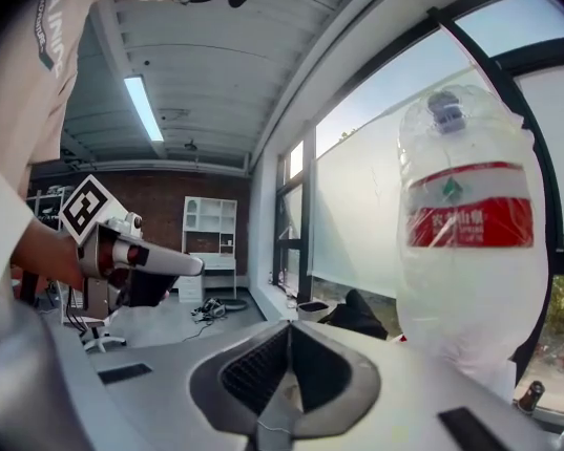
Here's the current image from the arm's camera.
Need depth of the point at (x=187, y=171) from the camera.
Answer: Roughly 3.13 meters.
Does the point at (x=205, y=298) lie farther from the camera than the point at (x=239, y=238)?
Answer: no
depth from camera for the point at (x=239, y=178)
Answer: Maybe 3.58 meters.
I'd like to know which is nearer the camera: the point at (x=196, y=224) or the point at (x=360, y=273).
Answer: I'd say the point at (x=360, y=273).
is the point at (x=334, y=274) further away than 3 meters from cam
Answer: no
